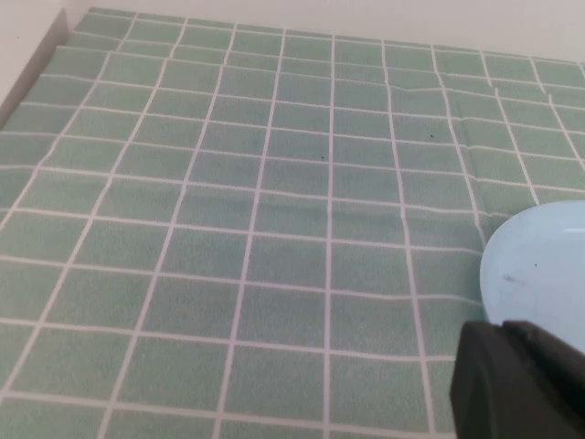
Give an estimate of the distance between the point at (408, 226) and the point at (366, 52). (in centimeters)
23.3 cm.
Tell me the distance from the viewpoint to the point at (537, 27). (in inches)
19.3 in.
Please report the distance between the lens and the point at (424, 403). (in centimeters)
24.5 cm.
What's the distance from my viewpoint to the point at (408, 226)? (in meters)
0.328 m.
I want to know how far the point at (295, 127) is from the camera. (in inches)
16.1 in.
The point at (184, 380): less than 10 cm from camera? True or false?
False.
